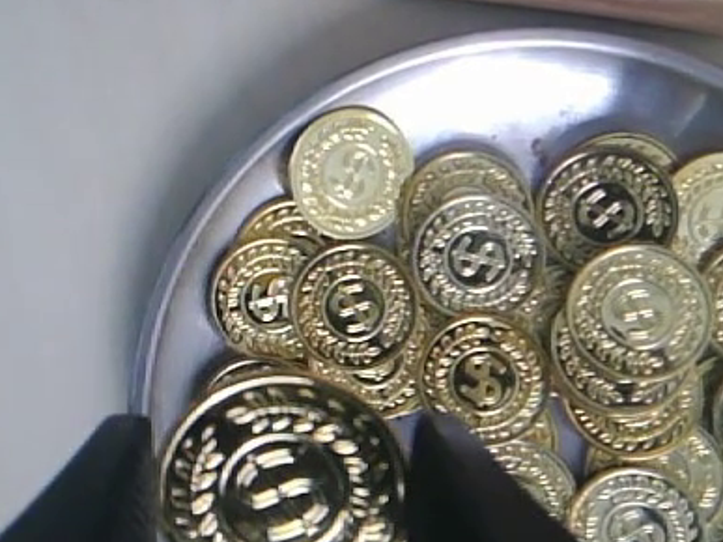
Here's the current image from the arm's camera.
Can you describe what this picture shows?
A dark two-fingered gripper is at the bottom edge with a coin between its fingers, above a shiny metal plate holding a pile of gold-colored coins stamped with dollar signs.
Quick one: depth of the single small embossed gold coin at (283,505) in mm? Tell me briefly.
126 mm.
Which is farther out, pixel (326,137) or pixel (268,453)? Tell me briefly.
Pixel (326,137) is the more distant one.
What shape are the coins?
The coins are round.
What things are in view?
Gold-colored coins, a silver-colored metal plate, a pale surface and dark gripper fingers are in view.
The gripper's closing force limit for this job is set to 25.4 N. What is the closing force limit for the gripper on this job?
The closing force limit is 25.4 N.
